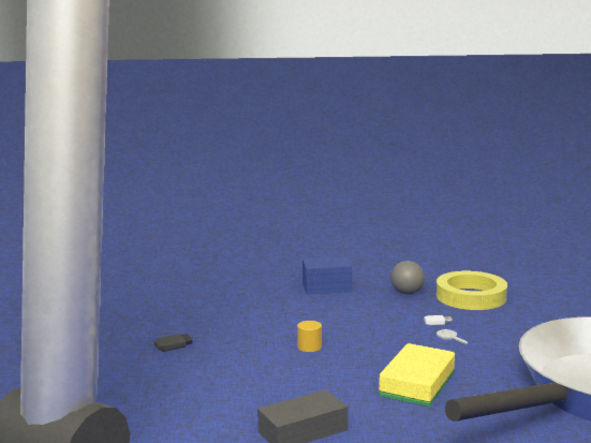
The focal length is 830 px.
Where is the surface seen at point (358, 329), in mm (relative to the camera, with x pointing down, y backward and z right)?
(155, -1190, 91)

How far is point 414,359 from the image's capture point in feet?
3.368

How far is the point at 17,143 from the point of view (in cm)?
262.1

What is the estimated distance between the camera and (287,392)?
101.2 cm

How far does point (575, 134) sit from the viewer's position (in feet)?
8.680

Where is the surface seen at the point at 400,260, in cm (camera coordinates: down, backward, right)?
(6.9, -148.4, 18.7)

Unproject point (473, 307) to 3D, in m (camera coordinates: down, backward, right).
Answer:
(0.129, -1.255, 0.269)

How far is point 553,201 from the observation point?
1863 mm

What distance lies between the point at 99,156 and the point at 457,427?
1.661 feet

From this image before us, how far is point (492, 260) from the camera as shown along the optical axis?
1478mm

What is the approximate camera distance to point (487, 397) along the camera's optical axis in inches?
33.67

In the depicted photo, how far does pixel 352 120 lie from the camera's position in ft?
9.713

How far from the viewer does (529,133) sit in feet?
8.772
